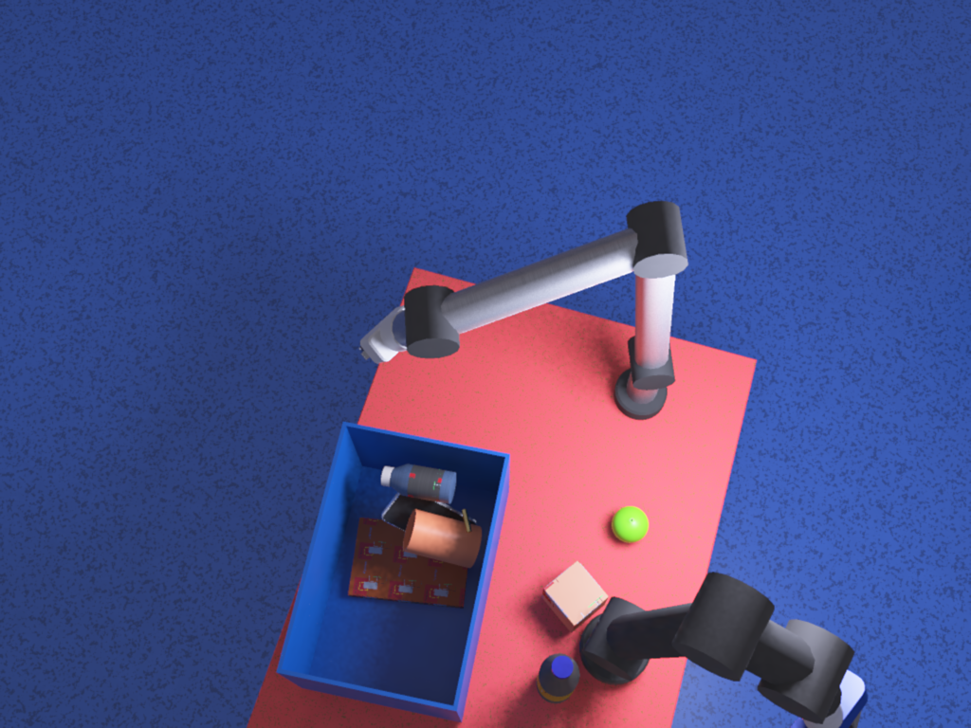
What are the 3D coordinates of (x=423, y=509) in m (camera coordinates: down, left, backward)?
(0.231, 0.099, -1.794)

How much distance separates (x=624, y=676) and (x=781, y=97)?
1.93m

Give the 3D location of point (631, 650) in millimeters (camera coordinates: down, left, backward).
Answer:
(397, -202, -1567)

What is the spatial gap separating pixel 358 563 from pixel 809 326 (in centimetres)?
147.6

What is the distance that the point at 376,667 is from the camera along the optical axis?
1.80 m

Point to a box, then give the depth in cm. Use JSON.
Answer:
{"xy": [575, 596], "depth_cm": 176.6}

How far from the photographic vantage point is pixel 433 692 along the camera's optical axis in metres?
1.79

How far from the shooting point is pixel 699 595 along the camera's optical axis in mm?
1302

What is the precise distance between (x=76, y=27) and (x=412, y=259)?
1.21 m

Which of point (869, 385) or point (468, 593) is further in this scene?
point (869, 385)

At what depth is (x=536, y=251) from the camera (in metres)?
2.92

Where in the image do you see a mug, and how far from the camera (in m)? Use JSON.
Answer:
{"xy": [442, 538], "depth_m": 1.734}

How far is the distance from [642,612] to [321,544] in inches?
19.43

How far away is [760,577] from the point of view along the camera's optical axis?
8.531ft

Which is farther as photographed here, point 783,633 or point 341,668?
point 341,668

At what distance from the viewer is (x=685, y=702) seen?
98.46 inches

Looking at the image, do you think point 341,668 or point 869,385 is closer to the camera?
point 341,668

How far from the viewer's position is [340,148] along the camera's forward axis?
9.964ft

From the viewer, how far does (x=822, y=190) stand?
2972 millimetres
